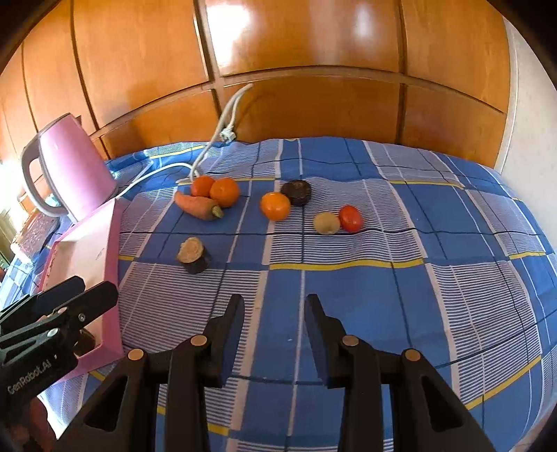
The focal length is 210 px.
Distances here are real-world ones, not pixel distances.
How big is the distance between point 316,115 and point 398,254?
0.326m

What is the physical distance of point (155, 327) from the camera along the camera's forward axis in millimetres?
170

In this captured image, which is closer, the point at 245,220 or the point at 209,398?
the point at 209,398

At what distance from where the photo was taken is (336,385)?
2.53 inches

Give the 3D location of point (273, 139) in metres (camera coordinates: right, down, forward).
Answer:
(-0.001, -0.204, 0.390)

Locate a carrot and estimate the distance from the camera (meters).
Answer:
(195, 206), 0.261 meters

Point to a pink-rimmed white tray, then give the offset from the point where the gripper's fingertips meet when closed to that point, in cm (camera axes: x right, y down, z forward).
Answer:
(101, 243), offset (-28.0, -3.5, 13.4)

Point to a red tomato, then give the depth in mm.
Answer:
[351, 218], 216 mm

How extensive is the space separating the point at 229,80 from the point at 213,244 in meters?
0.342

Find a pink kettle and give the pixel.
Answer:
(70, 167)

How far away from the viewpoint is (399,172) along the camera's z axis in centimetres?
29.7

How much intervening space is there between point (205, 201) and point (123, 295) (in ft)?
0.508

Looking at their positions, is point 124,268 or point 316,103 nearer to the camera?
point 124,268

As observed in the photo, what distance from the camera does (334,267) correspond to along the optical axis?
0.200 m

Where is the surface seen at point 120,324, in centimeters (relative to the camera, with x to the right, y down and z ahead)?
(-16.1, 8.6, 16.9)

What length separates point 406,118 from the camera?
33.7 centimetres

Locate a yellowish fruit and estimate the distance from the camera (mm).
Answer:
(327, 223), 219 mm

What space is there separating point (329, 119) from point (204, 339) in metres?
0.442

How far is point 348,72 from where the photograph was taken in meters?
0.296

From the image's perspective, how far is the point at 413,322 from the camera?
0.145 metres

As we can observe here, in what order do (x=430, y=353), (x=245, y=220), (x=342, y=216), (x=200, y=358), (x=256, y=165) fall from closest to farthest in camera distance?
1. (x=200, y=358)
2. (x=430, y=353)
3. (x=342, y=216)
4. (x=245, y=220)
5. (x=256, y=165)

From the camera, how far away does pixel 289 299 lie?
18.2 centimetres
